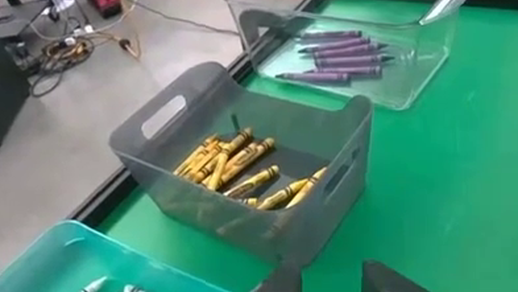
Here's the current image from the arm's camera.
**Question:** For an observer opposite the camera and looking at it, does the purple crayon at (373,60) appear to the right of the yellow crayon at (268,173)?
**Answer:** No

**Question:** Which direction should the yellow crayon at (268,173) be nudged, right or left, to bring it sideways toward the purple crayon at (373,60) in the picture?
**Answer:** Right

